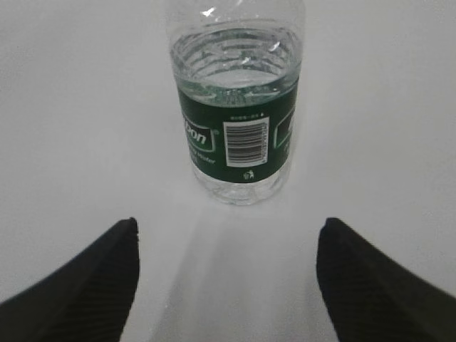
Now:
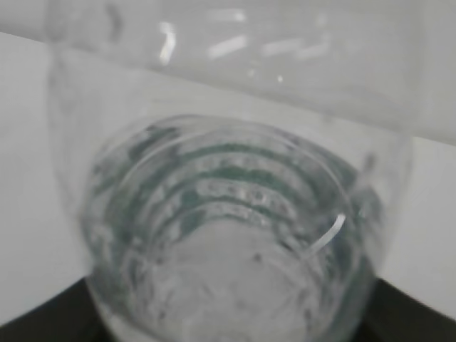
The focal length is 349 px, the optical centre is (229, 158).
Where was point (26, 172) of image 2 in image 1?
[37, 57]
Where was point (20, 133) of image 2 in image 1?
[20, 31]
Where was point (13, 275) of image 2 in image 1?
[55, 120]
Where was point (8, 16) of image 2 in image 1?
out of view
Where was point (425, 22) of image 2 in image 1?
out of view
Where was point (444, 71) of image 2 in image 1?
out of view
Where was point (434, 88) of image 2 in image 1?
out of view
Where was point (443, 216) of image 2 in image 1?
[406, 30]
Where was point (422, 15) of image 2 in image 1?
out of view
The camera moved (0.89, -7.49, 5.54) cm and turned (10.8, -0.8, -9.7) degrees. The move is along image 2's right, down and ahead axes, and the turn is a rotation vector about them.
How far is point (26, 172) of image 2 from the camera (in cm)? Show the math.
Match in image 1: (37, 57)
Lens distortion: small
Without the rotation = (37, 57) rotated by (-10.8, 0.8, 9.7) degrees = (65, 97)
Shift in y = 97 − 172 = -75 px
Pixels from centre = 97 − 158 = -61 px
Depth = (focal length × move down − pixels from centre × move ahead) / shift = (349 × (-7.49) − (-61) × 5.54) / (-75) = (-2614.01 − (-337.94)) / (-75) = -2276.07 / (-75) = 30.3 cm
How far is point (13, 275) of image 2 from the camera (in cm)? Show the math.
Match in image 1: (55, 120)
Lens distortion: small
Without the rotation = (55, 120) rotated by (-10.8, 0.8, 9.7) degrees = (66, 158)
Shift in y = 158 − 275 = -117 px
Pixels from centre = 158 − 158 = 0 px
Depth = (focal length × move down − pixels from centre × move ahead) / shift = (349 × (-7.49) − 0 × 5.54) / (-117) = (-2614.01 − 0) / (-117) = -2614.01 / (-117) = 22.3 cm
